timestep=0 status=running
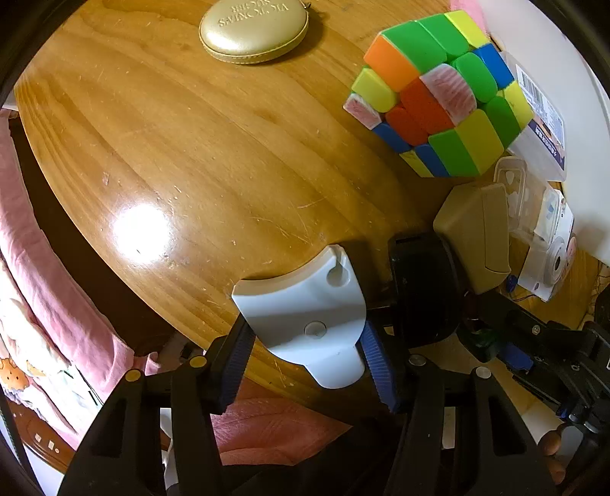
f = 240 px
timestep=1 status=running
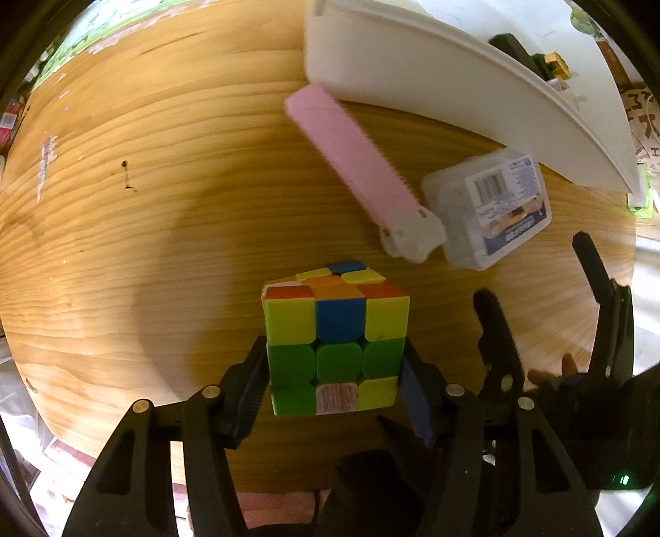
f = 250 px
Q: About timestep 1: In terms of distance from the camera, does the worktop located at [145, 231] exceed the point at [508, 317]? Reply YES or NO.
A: NO
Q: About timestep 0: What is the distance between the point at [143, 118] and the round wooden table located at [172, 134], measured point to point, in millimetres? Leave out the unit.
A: 20
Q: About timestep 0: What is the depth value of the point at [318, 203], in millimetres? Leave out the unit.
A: 91
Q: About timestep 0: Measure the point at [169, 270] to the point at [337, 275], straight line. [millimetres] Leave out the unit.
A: 75
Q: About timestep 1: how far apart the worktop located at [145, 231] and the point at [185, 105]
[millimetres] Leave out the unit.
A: 69
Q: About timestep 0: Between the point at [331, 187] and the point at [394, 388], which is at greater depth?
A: point at [331, 187]
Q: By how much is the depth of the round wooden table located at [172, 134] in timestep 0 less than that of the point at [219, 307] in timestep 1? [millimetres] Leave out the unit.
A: 42
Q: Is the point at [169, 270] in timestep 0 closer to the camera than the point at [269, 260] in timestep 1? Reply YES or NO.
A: YES
